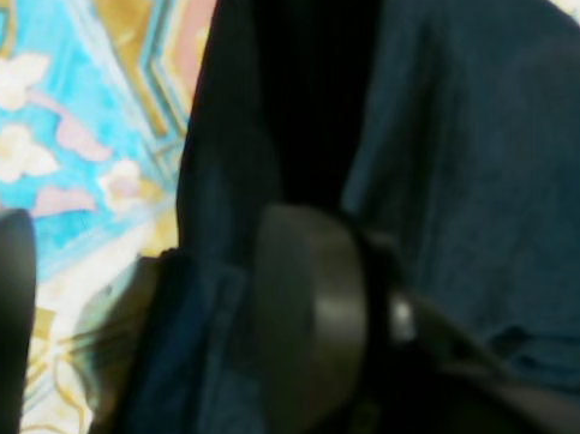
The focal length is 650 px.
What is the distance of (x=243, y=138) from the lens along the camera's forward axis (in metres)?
0.163

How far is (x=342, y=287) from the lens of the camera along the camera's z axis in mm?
90

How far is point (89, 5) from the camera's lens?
155mm

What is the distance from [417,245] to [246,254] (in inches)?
1.52

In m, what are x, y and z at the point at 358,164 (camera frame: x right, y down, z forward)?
(0.014, -0.011, 0.146)

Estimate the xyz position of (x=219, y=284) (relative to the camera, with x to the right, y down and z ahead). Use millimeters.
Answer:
(-17, 16, 153)

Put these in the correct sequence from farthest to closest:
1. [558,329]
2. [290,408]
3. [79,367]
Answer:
[558,329] → [79,367] → [290,408]

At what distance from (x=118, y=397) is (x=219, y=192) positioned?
55 mm

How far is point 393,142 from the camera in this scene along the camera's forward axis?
14.6 centimetres

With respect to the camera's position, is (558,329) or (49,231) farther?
(558,329)

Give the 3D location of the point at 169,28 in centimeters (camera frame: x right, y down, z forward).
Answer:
(-3.0, -4.6, 16.3)

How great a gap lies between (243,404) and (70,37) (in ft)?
0.316

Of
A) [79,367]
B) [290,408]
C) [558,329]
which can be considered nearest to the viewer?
[290,408]

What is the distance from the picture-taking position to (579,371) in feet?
0.631

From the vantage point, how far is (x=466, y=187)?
148mm

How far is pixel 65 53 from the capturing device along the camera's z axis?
0.496 ft

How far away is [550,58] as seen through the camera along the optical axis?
0.564ft

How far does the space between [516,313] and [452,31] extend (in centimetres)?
6.8

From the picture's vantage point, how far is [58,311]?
0.466ft

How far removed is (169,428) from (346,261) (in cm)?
7.6

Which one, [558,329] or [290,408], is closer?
[290,408]

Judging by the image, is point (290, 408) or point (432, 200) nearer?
point (290, 408)

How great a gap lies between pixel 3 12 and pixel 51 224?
0.164 feet
